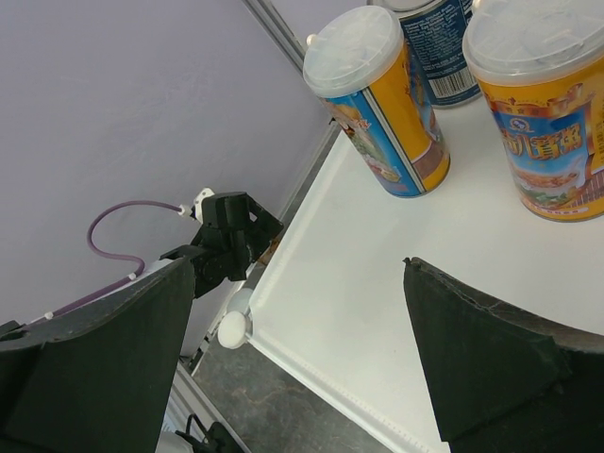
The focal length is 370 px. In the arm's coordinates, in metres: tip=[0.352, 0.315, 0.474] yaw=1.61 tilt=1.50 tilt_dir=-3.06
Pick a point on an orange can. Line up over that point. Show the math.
Orange can: at (543, 123)
Going straight down, the gripper lands at: (420, 354)
Gap right in the picture ~ 0.107 m
Gap up in the picture ~ 0.067 m
Picture right, in the arm's axes = (cos(yaw), sin(yaw)) = (cos(1.61), sin(1.61)) = (-0.039, 0.999)
Picture up, in the arm's axes = (-sin(yaw), cos(yaw)) = (-0.999, -0.039)
Move = gap right * picture right + gap up * picture up = 0.107 * (-0.039, 0.999) + 0.067 * (-0.999, -0.039) = (-0.071, 0.104) m
Target = tip + move = (0.352, 0.315) + (-0.071, 0.104) = (0.281, 0.419) m
Length of the move = sqrt((-0.071)**2 + 0.104**2) = 0.126 m
Already lined up (within 0.02 m)? 0.126 >= 0.02, so no
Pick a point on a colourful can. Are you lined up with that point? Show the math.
Colourful can: at (377, 103)
Going straight down, the gripper lands at: (420, 354)
Gap right in the picture ~ 0.035 m (measured in the arm's xy plane; from this camera angle, the point appears left of the landing spot)
Gap up in the picture ~ 0.123 m
Picture right, in the arm's axes = (cos(yaw), sin(yaw)) = (cos(1.61), sin(1.61)) = (-0.039, 0.999)
Picture up, in the arm's axes = (-sin(yaw), cos(yaw)) = (-0.999, -0.039)
Move = gap right * picture right + gap up * picture up = 0.035 * (-0.039, 0.999) + 0.123 * (-0.999, -0.039) = (-0.124, 0.030) m
Target = tip + move = (0.352, 0.315) + (-0.124, 0.030) = (0.228, 0.345) m
Length of the move = sqrt((-0.124)**2 + 0.030**2) = 0.128 m
Lined up (within 0.02 m)? 0.128 >= 0.02, so no
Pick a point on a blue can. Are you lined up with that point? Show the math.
Blue can: at (439, 47)
Going straight down, the gripper lands at: (420, 354)
Gap right in the picture ~ 0.079 m
Gap up in the picture ~ 0.198 m
Picture right, in the arm's axes = (cos(yaw), sin(yaw)) = (cos(1.61), sin(1.61)) = (-0.039, 0.999)
Picture up, in the arm's axes = (-sin(yaw), cos(yaw)) = (-0.999, -0.039)
Move = gap right * picture right + gap up * picture up = 0.079 * (-0.039, 0.999) + 0.198 * (-0.999, -0.039) = (-0.201, 0.071) m
Target = tip + move = (0.352, 0.315) + (-0.201, 0.071) = (0.151, 0.386) m
Length of the move = sqrt((-0.201)**2 + 0.071**2) = 0.213 m
Lined up (within 0.02 m)? 0.213 >= 0.02, so no
